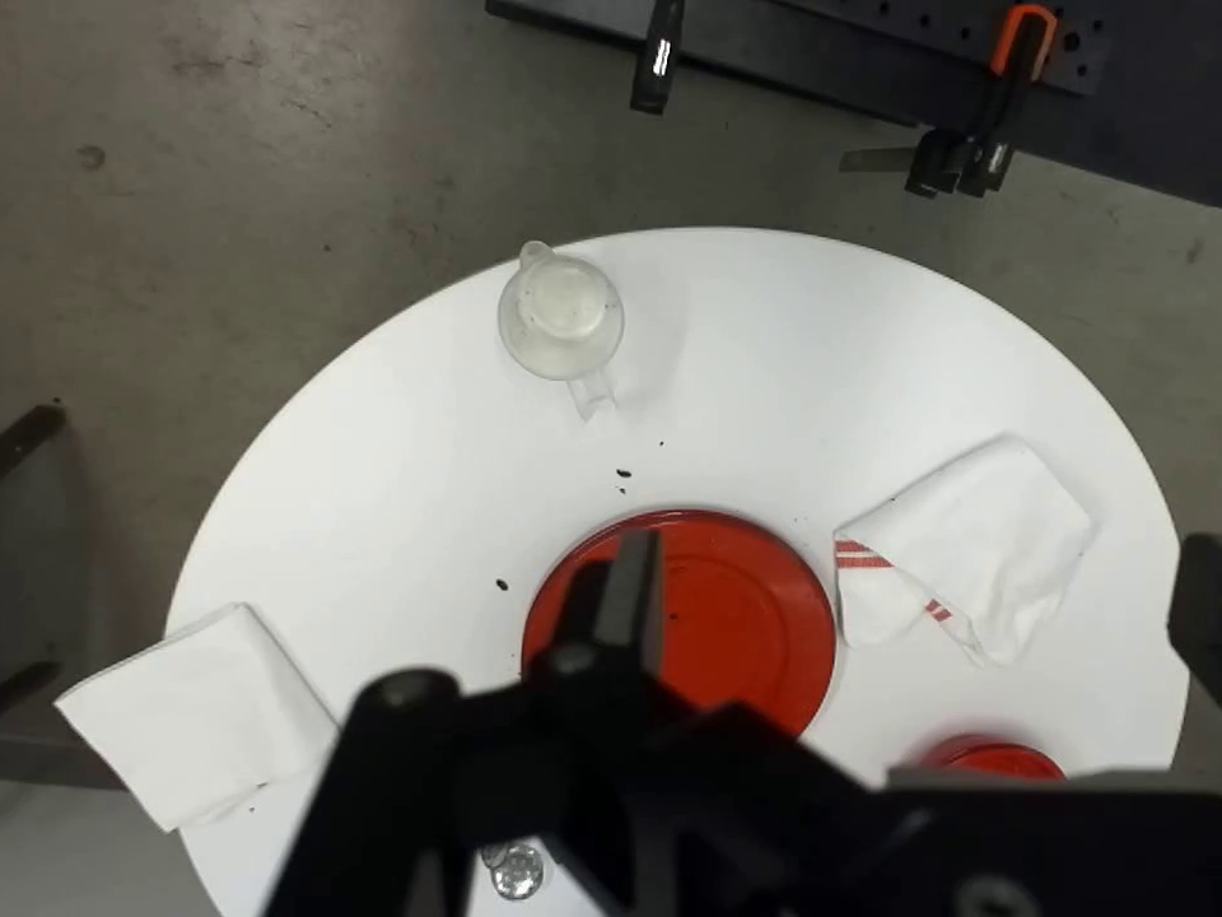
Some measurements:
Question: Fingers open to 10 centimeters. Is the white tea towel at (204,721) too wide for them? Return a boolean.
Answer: true

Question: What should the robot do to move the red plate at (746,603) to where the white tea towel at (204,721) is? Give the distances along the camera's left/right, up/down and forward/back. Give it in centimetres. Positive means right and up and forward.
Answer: (-44.1, -9.5, -0.8)

